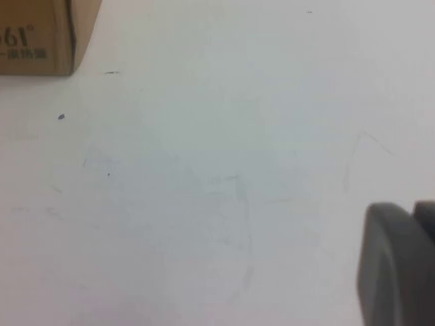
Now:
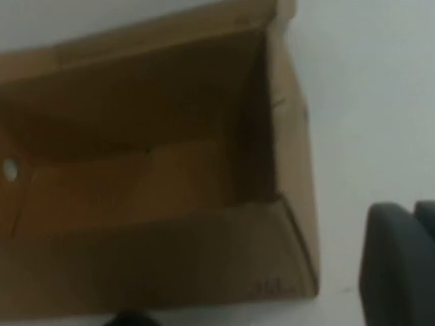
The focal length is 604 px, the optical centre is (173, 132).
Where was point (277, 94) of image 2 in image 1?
out of view
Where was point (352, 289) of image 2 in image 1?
[120, 77]
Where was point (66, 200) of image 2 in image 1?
out of view
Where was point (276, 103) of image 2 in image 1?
out of view
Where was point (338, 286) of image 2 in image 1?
[104, 73]
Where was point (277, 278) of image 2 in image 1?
[22, 23]
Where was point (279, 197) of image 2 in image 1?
out of view
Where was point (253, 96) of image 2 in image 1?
out of view
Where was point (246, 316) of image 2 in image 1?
out of view
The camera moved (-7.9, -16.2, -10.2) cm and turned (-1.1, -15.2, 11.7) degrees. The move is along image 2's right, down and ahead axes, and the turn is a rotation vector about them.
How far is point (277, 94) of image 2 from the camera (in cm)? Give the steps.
Same point in image 1: out of view, so can't triangulate
Estimated depth ≈ 46.0 cm
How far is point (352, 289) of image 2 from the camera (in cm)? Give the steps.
Same point in image 1: (120, 77)
Lens distortion: small
Without the rotation = (120, 77) rotated by (1.1, 15.2, -11.7) degrees = (269, 60)
Shift in y = 60 - 289 = -229 px
Pixels from centre = 60 - 132 = -72 px
Depth = (focal length × move down - pixels from centre × move ahead) / shift = (604 × (-16.2) - (-72) × (-10.2)) / (-229) = (-9784.8 - 734.4) / (-229) = -10519.2 / (-229) = 45.9 cm
